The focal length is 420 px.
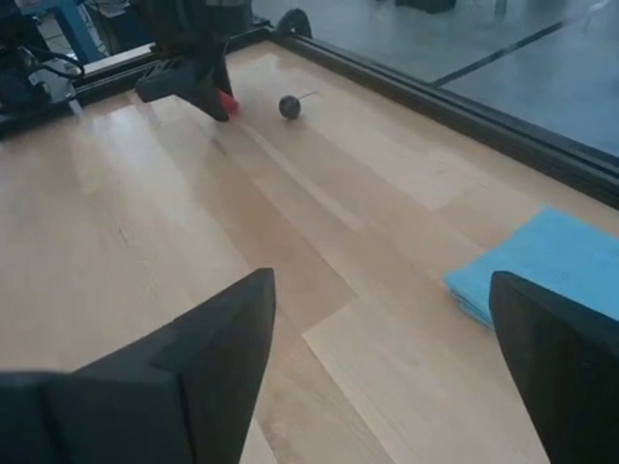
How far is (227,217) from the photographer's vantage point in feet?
1.198

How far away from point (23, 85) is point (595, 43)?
290.5cm

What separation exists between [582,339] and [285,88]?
0.523m

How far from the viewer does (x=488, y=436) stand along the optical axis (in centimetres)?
19.7

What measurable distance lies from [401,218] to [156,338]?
10.60 inches

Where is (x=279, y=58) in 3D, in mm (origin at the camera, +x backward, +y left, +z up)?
(-630, 44, 259)

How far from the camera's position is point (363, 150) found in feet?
1.333

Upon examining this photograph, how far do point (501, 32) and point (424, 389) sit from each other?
3.124 metres

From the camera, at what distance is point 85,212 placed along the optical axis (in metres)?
0.409

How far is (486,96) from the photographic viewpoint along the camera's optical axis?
2.145 m

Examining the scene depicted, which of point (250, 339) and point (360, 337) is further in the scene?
point (360, 337)

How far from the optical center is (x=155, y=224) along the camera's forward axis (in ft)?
1.232

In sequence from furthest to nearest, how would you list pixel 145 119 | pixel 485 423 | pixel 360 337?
pixel 145 119 → pixel 360 337 → pixel 485 423

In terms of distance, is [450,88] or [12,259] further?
[450,88]

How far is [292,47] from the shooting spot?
640 millimetres

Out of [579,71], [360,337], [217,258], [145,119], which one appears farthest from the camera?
[579,71]

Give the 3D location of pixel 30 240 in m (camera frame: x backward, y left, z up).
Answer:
(-0.391, 0.247, -0.007)

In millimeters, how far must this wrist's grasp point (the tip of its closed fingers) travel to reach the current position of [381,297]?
168

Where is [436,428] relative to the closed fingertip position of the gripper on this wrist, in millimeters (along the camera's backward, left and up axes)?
(-98, -45, -80)

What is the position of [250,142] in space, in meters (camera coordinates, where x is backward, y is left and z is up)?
(-0.455, 0.061, 0.096)

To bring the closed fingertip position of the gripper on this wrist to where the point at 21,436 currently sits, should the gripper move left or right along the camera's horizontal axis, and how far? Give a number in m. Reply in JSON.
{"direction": "left", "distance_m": 0.045}

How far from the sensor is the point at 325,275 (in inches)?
11.63

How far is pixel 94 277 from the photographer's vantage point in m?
0.338

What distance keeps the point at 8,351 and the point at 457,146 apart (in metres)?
0.385

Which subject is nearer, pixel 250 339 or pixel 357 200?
pixel 250 339

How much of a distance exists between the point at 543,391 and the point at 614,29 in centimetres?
328.7

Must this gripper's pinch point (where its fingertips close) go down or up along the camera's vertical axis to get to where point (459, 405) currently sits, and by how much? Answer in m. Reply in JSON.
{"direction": "down", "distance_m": 0.071}
